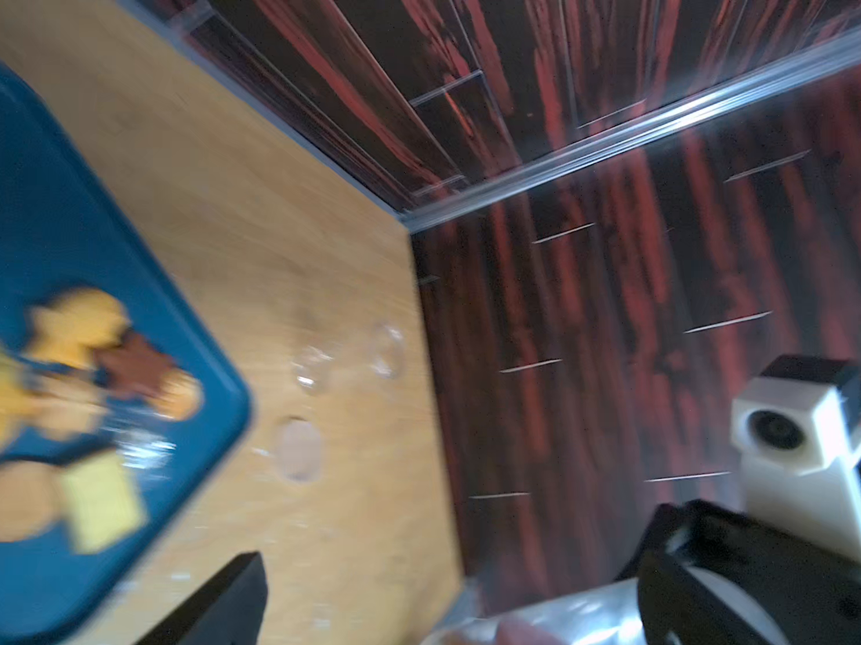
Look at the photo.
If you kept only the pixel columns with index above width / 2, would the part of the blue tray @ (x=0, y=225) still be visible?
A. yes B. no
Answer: B.
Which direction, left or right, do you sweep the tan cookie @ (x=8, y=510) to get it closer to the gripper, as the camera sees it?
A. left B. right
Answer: B.
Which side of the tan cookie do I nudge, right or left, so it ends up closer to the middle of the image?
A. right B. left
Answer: B.
